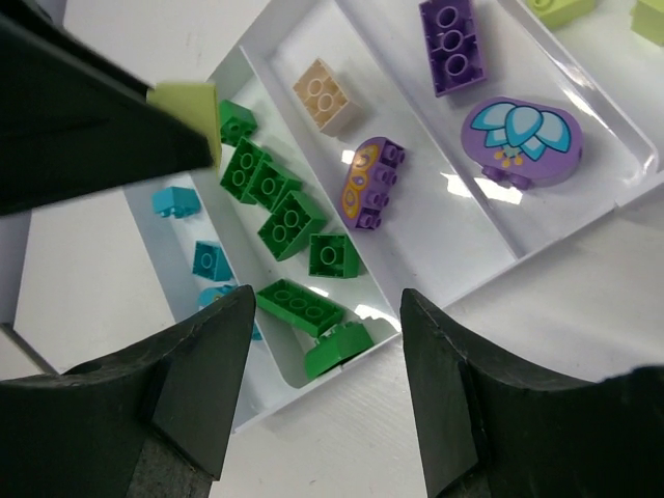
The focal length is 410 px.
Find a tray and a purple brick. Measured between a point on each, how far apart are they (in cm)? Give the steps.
Tray: at (454, 230), depth ≈ 27.1 cm
Purple brick: at (450, 30), depth ≈ 25.2 cm
Gap in the image plane ≈ 12.4 cm
Depth gap = 27.1 − 25.2 = 1.9 cm
Straight-line distance = √(gap in the image plane² + depth gap²) = √(12.4² + 1.9²) = 12.5 cm
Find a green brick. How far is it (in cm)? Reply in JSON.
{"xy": [312, 313], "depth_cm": 30.9}
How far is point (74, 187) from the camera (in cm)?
13.7
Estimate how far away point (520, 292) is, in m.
0.25
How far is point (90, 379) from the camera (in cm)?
6.7
